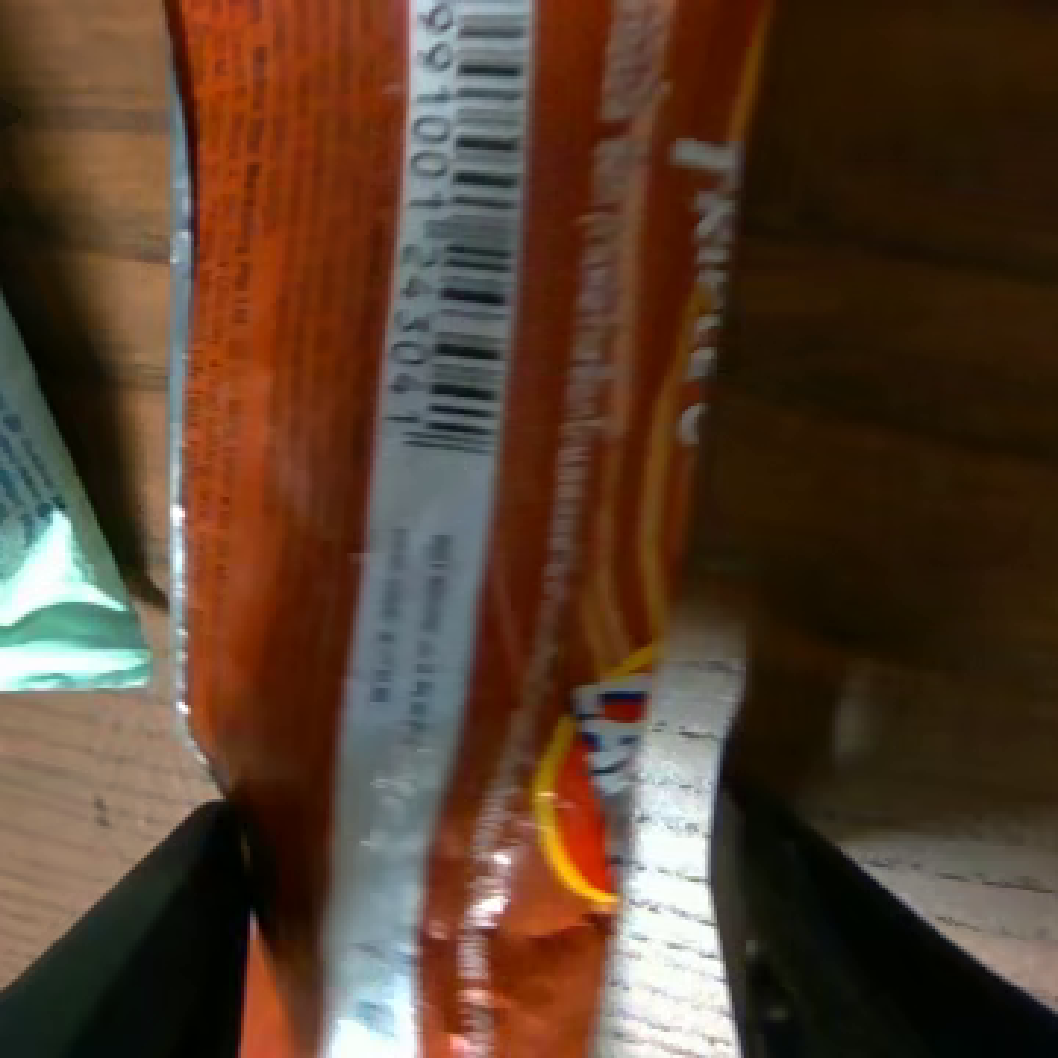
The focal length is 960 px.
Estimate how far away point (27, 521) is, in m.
0.093
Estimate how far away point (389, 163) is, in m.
0.068
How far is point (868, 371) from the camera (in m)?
0.080
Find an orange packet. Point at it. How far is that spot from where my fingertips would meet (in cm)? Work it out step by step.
Where the fingertips would meet: pixel (453, 875), depth ≈ 9.5 cm
Orange packet: pixel (468, 157), depth ≈ 6.7 cm
Ahead = object depth - fingertip depth = 6.7 - 9.5 = -2.8 cm
Right of the fingertips ≈ 0.1 cm
Down from the fingertips ≈ -6.1 cm
Straight-line distance = √(ahead² + right² + down²) = √((-2.8)² + 0.1² + (-6.1)²) = 6.7 cm
